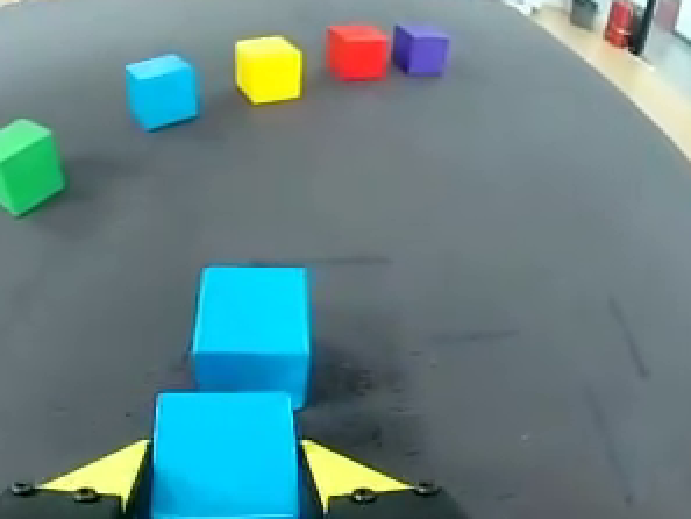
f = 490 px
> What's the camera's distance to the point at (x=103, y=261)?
17.0 cm
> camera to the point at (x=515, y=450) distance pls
13.8 cm
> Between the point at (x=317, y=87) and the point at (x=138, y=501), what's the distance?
26.7 cm
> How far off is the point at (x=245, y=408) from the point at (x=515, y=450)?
8.8 cm
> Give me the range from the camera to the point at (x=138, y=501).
7.8 cm
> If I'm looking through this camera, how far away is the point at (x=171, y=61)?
23.9 cm
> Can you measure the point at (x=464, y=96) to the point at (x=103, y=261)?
25.0 cm
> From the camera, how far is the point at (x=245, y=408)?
10.0 cm
